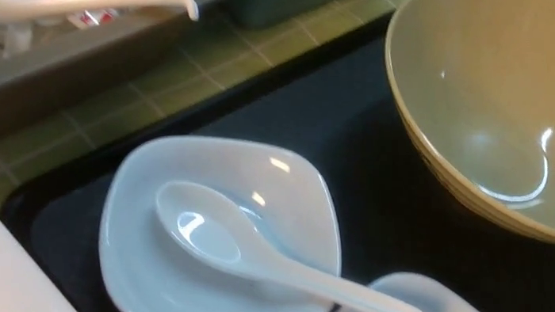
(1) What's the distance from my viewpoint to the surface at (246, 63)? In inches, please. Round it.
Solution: 20 in.
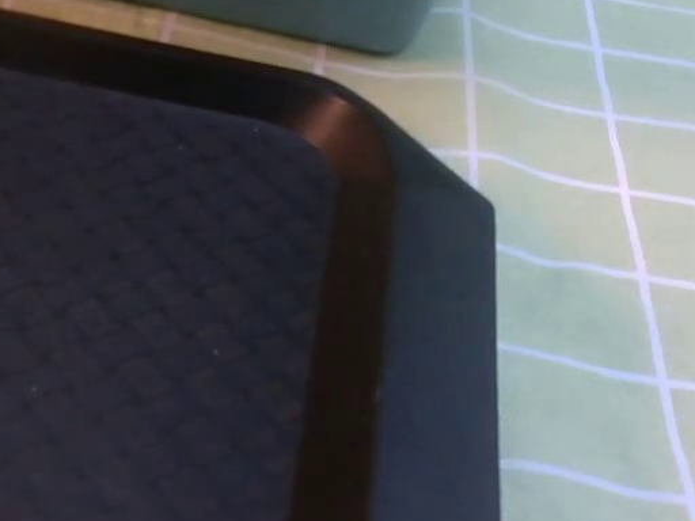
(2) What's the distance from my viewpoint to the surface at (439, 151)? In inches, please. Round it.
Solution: 14 in.
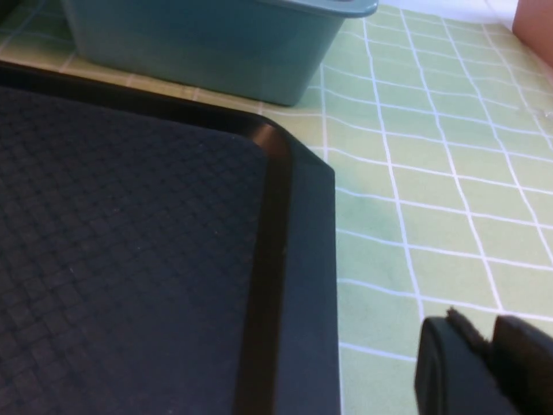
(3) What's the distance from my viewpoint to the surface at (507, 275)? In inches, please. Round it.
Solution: 12 in.
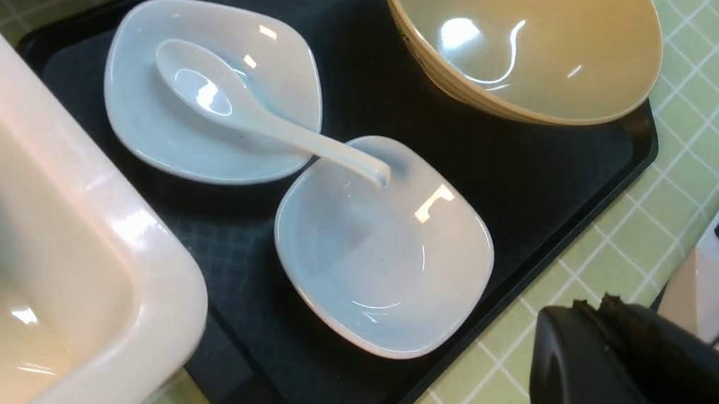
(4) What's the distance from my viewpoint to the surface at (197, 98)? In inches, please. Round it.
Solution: 15 in.
